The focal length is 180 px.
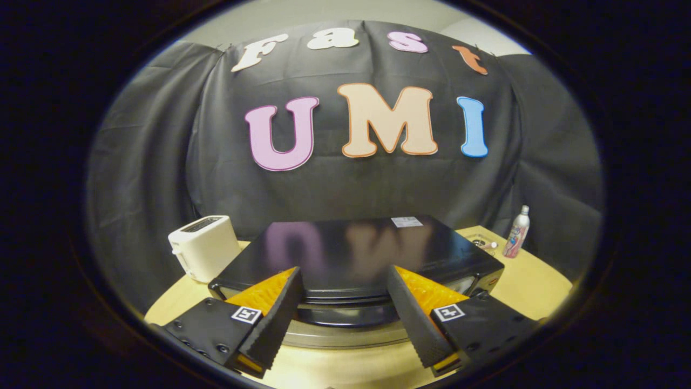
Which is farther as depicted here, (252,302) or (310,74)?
(310,74)

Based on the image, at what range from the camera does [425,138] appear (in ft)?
1.850

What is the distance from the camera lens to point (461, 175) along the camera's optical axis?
2.003 ft

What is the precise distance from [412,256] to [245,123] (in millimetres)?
724

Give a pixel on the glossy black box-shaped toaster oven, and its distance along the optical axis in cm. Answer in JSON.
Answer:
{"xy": [356, 254], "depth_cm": 20.3}

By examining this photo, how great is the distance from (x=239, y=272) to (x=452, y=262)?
24.0 centimetres

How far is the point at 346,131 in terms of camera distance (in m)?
0.556

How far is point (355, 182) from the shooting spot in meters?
0.611

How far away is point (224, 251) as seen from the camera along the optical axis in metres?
0.407

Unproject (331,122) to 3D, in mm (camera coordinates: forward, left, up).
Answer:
(548, 60, 309)

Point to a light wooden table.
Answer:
(532, 286)

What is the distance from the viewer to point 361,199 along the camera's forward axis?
0.628m

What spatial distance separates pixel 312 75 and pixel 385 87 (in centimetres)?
27.5

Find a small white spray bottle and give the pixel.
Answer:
[516,232]

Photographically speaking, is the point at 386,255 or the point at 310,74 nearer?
the point at 386,255

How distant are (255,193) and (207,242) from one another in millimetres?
319

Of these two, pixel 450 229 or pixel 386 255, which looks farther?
pixel 450 229

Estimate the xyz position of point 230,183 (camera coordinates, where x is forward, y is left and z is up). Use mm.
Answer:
(598, 480, 83)

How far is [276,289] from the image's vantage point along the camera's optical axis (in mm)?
102

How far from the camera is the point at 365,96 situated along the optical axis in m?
0.515

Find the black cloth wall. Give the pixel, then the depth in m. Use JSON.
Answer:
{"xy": [345, 183], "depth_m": 0.611}
